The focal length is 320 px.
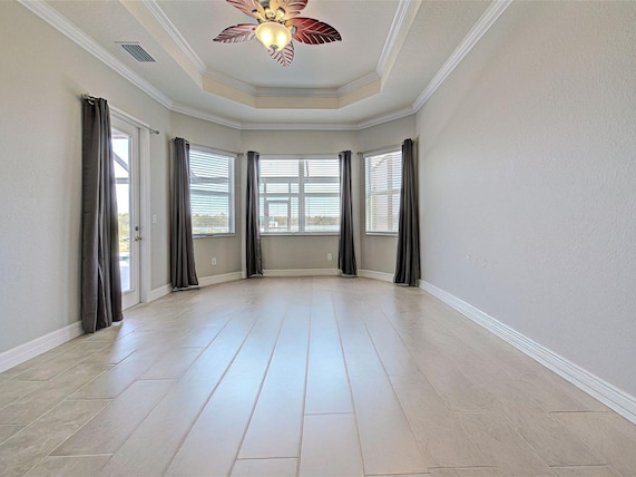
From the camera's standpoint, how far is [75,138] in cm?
302

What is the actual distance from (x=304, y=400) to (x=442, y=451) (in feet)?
2.46

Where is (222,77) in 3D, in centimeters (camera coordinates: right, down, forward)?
(-135, -229, 457)

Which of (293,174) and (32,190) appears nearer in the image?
(32,190)

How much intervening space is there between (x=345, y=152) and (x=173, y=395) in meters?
4.86

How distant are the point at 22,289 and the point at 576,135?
158 inches

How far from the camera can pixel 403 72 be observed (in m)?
3.85

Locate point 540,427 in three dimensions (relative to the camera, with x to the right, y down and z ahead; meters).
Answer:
(1.07, 0.90, 1.46)

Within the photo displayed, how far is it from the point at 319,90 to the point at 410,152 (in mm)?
1752

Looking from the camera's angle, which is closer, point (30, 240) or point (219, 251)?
point (30, 240)

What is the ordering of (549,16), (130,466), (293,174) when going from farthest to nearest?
(293,174) → (549,16) → (130,466)

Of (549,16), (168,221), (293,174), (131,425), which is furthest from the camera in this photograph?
(293,174)

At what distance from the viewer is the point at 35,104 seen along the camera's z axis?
2.62 m

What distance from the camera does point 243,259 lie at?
603 cm

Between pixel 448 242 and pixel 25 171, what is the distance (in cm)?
411

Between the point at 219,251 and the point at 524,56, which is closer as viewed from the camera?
the point at 524,56

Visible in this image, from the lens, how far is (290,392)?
1851 mm

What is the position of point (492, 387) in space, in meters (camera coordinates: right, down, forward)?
(1.05, 0.89, 1.85)

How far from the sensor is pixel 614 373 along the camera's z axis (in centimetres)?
161

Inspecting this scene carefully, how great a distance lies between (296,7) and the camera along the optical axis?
2577 mm

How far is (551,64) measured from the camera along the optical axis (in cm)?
204

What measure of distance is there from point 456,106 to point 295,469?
146 inches

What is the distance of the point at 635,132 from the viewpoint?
1.50 m
